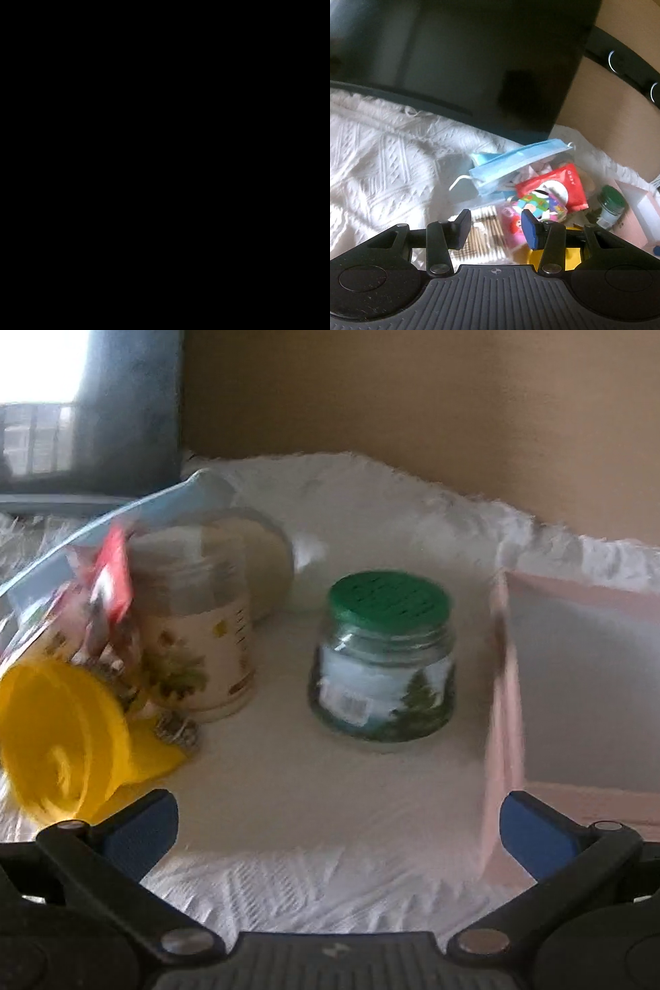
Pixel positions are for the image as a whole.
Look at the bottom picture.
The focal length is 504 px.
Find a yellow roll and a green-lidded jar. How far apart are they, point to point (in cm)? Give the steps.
Yellow roll: at (58, 739), depth ≈ 23.6 cm
Green-lidded jar: at (382, 658), depth ≈ 24.0 cm
Difference across the image ≈ 17.4 cm
Depth difference = 24.0 - 23.6 = 0.4 cm
Straight-line distance = √(difference across the image² + depth difference²) = √(17.4² + 0.4²) = 17.4 cm
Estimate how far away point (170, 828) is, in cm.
12.1
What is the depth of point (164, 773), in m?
0.253
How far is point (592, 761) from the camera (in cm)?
26.9
